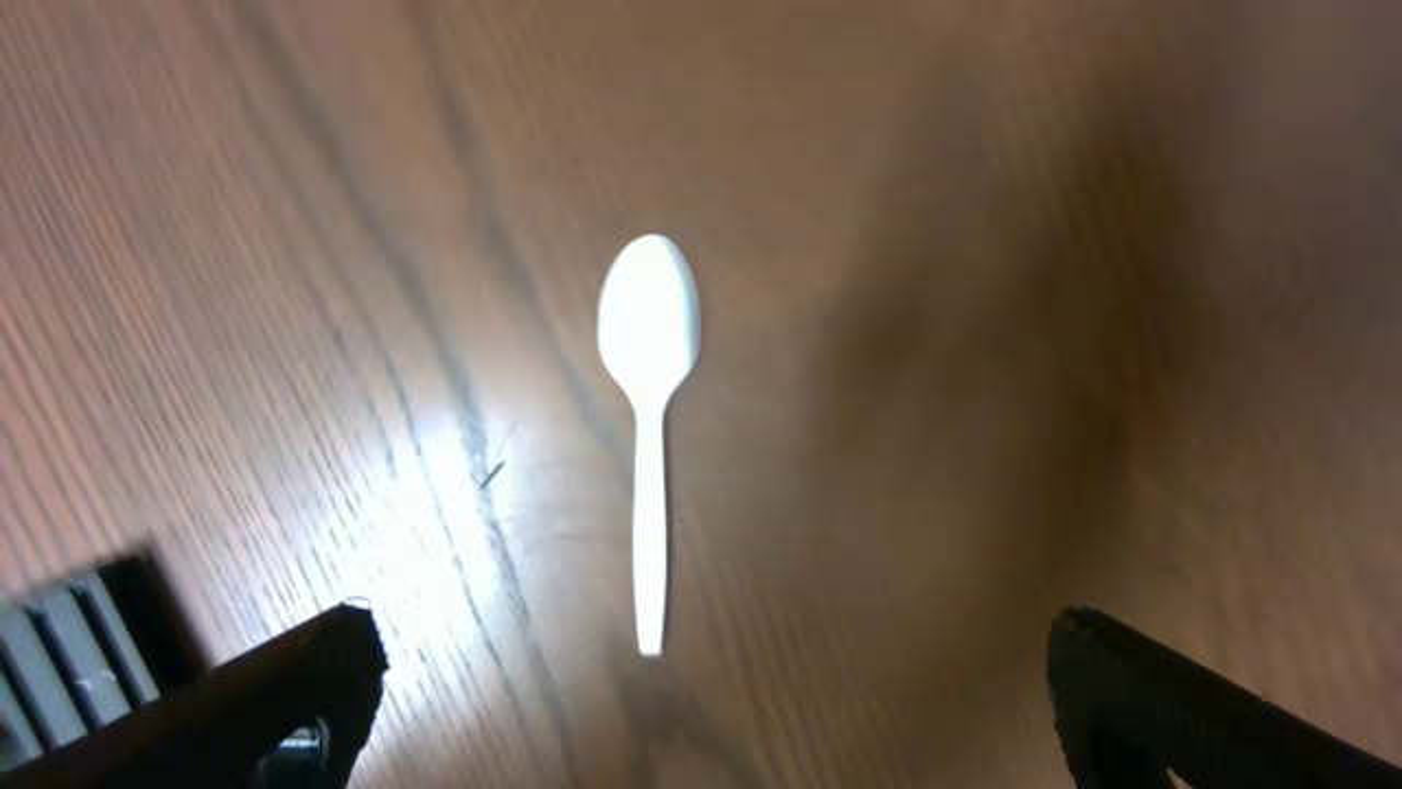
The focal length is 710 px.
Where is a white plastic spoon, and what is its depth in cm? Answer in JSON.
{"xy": [649, 310], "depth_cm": 28.2}
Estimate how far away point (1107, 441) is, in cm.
28.7
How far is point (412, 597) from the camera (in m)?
0.29
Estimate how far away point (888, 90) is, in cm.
27.6
